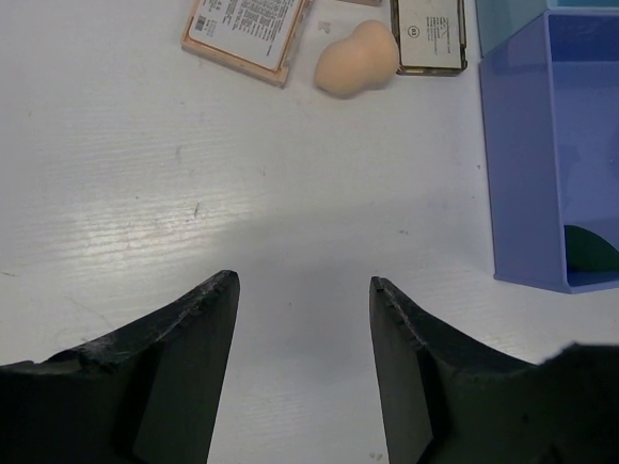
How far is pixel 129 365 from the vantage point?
7.0 centimetres

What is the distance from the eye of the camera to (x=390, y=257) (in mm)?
297

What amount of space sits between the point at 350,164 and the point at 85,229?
0.177 metres

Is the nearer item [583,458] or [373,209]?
[583,458]

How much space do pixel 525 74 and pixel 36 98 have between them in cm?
30.3

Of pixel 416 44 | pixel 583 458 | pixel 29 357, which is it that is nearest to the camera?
pixel 583 458

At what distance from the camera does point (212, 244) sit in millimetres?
276

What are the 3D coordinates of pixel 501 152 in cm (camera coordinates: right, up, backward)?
(13.5, 5.6, -29.1)

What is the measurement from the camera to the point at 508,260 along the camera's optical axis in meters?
0.293

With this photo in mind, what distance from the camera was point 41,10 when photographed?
260 mm

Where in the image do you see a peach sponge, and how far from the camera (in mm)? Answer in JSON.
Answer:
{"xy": [358, 58], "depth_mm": 261}

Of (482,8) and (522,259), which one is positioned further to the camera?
(482,8)

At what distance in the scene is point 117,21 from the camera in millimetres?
267

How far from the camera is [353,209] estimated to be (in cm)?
29.3

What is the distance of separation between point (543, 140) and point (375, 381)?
7.57 inches

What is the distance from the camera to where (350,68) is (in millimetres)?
264

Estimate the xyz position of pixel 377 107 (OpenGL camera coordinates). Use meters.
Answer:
(0.048, 0.088, -0.297)

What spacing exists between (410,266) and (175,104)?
194 mm
